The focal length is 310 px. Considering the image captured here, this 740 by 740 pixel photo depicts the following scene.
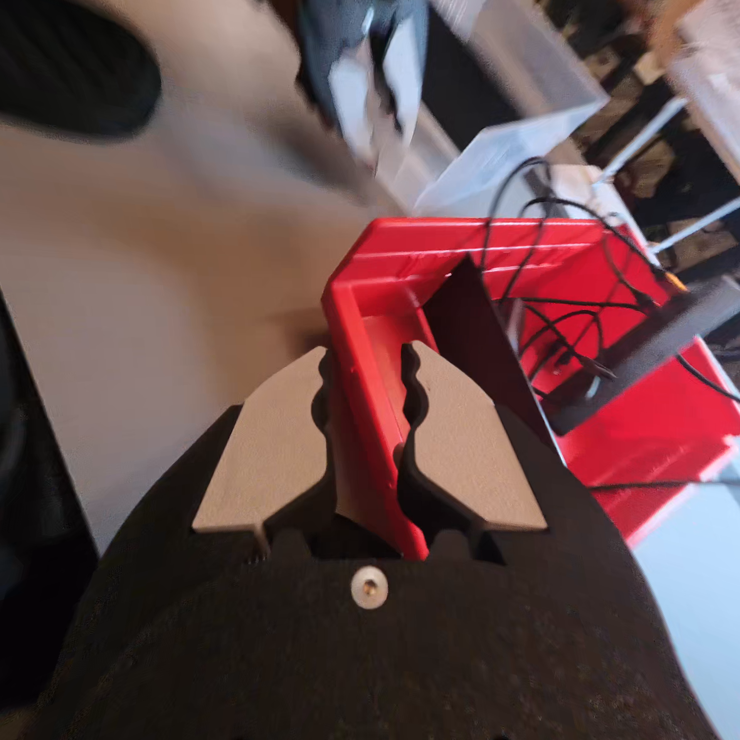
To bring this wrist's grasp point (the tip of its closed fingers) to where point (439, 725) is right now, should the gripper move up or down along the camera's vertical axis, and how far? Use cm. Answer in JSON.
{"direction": "down", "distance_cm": 5.1}

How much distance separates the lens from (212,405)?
21.0cm

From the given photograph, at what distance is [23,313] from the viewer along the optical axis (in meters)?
0.187

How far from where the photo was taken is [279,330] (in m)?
0.243

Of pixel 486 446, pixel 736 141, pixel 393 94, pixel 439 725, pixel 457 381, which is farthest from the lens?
pixel 736 141

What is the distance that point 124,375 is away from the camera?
0.645 ft

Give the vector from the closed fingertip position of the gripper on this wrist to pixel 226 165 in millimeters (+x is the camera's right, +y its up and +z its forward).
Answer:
(-125, 170, 127)

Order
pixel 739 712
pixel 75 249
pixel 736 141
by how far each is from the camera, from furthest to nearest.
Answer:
1. pixel 736 141
2. pixel 739 712
3. pixel 75 249

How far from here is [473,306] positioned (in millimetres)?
237

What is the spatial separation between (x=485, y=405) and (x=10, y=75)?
362mm

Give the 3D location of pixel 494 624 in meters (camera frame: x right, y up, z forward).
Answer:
(0.018, -0.037, 0.045)

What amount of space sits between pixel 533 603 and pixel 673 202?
92.74 inches

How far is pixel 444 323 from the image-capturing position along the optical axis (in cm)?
27.0

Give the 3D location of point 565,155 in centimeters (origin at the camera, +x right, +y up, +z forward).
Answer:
(32.7, 36.0, 52.0)

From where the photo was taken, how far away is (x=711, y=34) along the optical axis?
13.10 inches

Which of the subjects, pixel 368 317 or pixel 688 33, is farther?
pixel 688 33

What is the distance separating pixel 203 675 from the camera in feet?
0.134

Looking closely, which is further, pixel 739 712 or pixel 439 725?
pixel 739 712

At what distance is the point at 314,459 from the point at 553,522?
0.053 metres

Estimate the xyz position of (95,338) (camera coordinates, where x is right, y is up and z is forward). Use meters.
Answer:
(-0.174, 0.020, 0.197)

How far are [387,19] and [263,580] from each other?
332 mm

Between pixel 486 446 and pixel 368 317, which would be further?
pixel 368 317

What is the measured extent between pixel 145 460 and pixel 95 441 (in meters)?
0.029

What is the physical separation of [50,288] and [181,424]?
0.387 feet

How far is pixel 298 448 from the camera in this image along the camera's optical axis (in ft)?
0.260

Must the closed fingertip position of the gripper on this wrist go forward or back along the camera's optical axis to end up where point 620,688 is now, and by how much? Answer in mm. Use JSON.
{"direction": "back", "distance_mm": 104}

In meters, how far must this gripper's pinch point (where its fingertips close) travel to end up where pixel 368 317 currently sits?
0.135
